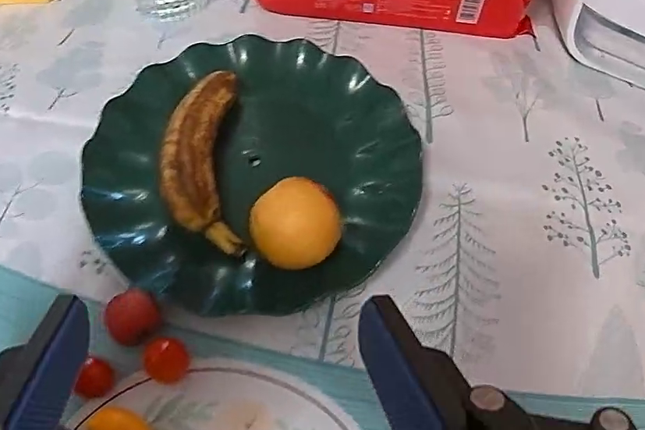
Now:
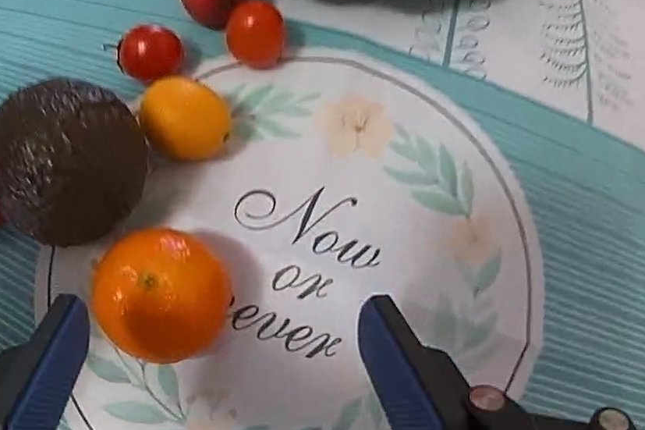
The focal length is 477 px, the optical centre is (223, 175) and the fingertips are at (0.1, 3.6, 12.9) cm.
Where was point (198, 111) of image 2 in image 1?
out of view
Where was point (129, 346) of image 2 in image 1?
out of view
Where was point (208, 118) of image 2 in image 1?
out of view
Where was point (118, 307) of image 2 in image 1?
out of view
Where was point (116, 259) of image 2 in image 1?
out of view
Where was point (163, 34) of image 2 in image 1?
[96, 365]
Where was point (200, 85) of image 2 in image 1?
[127, 411]
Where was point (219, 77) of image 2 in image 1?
[141, 390]
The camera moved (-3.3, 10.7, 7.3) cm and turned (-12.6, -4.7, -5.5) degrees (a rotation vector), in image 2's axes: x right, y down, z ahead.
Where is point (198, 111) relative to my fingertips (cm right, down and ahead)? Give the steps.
In image 1: out of view, so can't triangulate
Depth ≈ 17.8 cm
Right of the camera = (x − centre x) × depth / focal length = (198 − 223) × 17.8 / 477 = -0.9 cm
Down from the camera = (y − centre y) × depth / focal length = (111 − 175) × 17.8 / 477 = -2.4 cm
From the fingertips = (right, down, depth) − fingertips = (-0.9, -2.4, 17.8) − (0.1, 3.6, 12.9) = (-1.0, -6.0, 4.9) cm
Would closing now pinch that exact spot? no
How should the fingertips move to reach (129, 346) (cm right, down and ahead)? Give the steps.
In image 1: out of view, so can't triangulate
Depth ≈ 14.3 cm
Right of the camera ≈ -3.0 cm
Down from the camera ≈ 5.4 cm
From the fingertips = (right, down, depth) − fingertips = (-3.0, 5.4, 14.3) − (0.1, 3.6, 12.9) = (-3.1, 1.8, 1.4) cm
Would closing now pinch that exact spot? no
